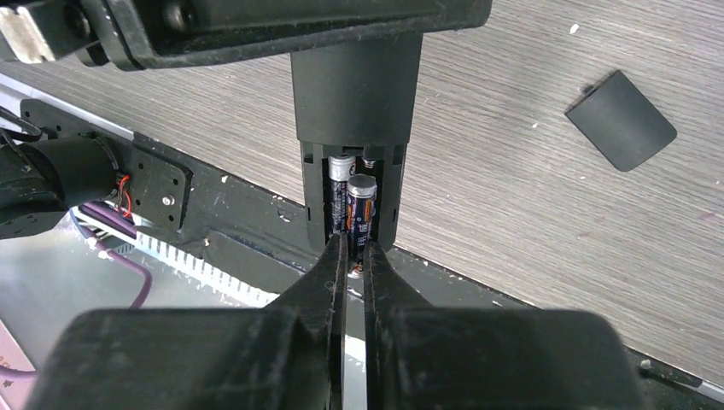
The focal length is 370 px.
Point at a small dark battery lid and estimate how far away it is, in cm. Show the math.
Position in the image: (616, 117)
Endpoints: (592, 92), (652, 155)
Size in the image = √((652 − 592)² + (155 − 92)²) = 87 px
Physical size ≈ 5.6 cm
Depth = focal length × physical size ÷ size in the image = 370 × 5.6 ÷ 87 = 23.8 cm
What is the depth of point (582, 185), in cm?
25.6
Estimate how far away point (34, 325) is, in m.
0.501
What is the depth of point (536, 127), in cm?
25.3
